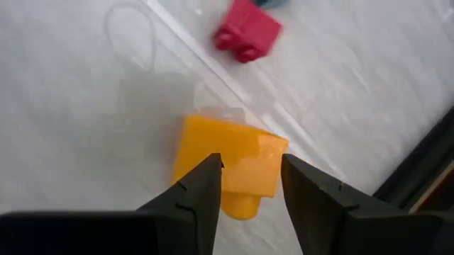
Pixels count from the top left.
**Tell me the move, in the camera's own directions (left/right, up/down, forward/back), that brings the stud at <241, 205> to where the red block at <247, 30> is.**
0.3 centimetres right, 10.1 centimetres up, 0.9 centimetres back.

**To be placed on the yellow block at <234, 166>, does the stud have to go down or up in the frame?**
Up.

